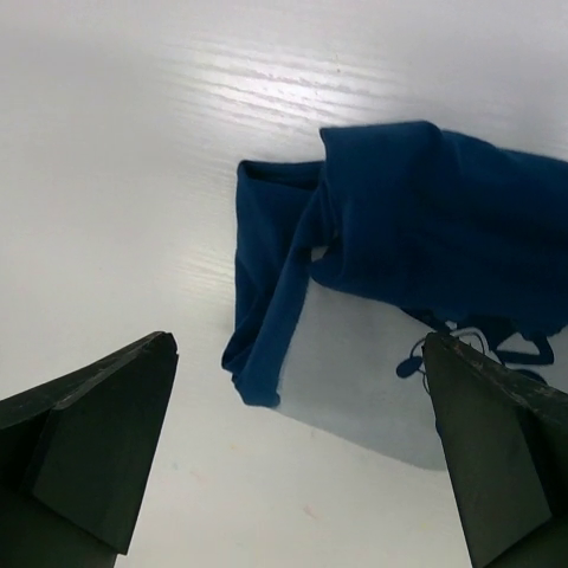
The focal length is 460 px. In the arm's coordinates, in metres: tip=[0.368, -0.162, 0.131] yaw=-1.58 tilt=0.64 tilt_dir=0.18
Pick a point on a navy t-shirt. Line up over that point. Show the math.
Navy t-shirt: at (490, 237)
Where the gripper would land: (323, 286)
Gap right in the picture ~ 0.074 m
Gap up in the picture ~ 0.024 m
Picture right, in the arm's axes = (cos(yaw), sin(yaw)) = (cos(-1.58), sin(-1.58)) = (-0.009, -1.000)
Picture up, in the arm's axes = (-sin(yaw), cos(yaw)) = (1.000, -0.009)
Move = gap right * picture right + gap up * picture up = 0.074 * (-0.009, -1.000) + 0.024 * (1.000, -0.009) = (0.023, -0.074) m
New position = tip + move = (0.368, -0.162) + (0.023, -0.074) = (0.391, -0.236) m
Length of the move = sqrt(0.023**2 + (-0.074)**2) = 0.077 m
Lined up already (within 0.02 m)? 0.077 >= 0.02, so no
